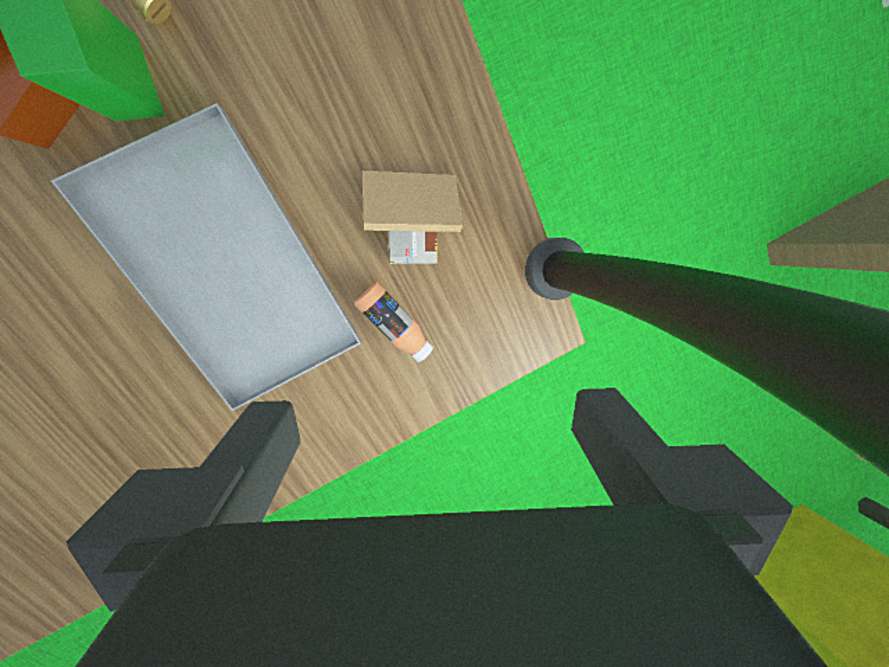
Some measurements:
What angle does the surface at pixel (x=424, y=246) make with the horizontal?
about 0°
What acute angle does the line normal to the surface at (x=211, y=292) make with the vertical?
about 0°
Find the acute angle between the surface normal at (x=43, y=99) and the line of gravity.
about 90°
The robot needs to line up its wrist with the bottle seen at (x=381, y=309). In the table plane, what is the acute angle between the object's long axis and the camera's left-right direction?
about 49°
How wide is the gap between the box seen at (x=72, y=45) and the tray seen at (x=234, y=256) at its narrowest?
about 19 mm
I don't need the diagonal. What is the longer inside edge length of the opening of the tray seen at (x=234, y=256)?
about 305 mm
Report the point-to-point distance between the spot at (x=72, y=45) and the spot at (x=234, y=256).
about 210 mm
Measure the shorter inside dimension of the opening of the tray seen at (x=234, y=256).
about 185 mm
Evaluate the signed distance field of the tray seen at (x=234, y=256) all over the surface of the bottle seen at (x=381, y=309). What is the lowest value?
about 19 mm
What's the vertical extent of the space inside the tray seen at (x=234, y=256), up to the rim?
about 20 mm
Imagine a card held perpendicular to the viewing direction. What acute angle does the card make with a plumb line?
about 72°
